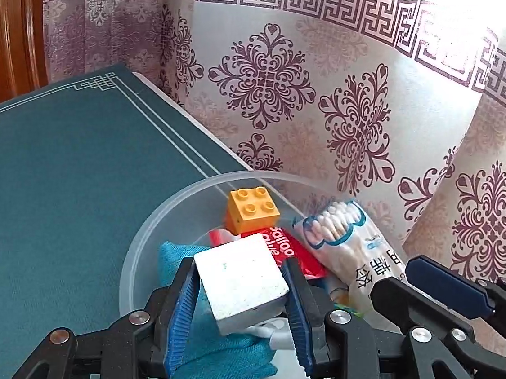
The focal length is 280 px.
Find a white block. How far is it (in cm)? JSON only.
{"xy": [243, 284], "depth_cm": 9.8}
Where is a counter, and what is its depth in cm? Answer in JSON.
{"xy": [15, 191], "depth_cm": 22.6}
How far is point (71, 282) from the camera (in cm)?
18.0
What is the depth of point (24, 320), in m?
0.145
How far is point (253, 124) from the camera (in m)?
0.385
